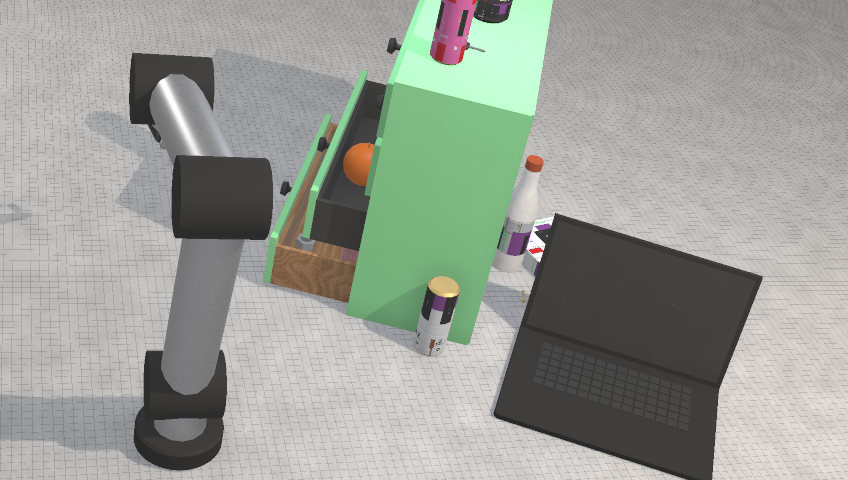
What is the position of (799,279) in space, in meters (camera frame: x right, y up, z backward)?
(0.749, -0.079, -2.512)

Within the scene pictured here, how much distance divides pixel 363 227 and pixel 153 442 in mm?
506

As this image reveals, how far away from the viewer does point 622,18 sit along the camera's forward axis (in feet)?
11.14

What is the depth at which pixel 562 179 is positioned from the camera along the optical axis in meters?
2.65

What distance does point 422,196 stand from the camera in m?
1.99

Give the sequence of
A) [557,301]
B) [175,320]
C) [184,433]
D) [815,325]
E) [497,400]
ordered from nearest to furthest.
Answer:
[175,320] → [184,433] → [497,400] → [557,301] → [815,325]

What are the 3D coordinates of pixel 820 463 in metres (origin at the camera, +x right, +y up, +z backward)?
(0.652, -0.368, -2.070)

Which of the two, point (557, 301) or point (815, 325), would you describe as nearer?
point (557, 301)

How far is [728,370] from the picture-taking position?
2.23m

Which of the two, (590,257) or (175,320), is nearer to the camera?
(175,320)

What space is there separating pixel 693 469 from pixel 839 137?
1380mm

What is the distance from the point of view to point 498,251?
2.32 metres

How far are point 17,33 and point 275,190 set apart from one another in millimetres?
740

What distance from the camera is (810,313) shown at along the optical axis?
2.42 m

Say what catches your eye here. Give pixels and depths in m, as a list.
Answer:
- laptop (626, 347): 2.163 m

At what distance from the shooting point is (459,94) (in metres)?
1.89

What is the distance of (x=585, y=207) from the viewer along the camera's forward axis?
101.32 inches

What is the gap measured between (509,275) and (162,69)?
0.87 metres
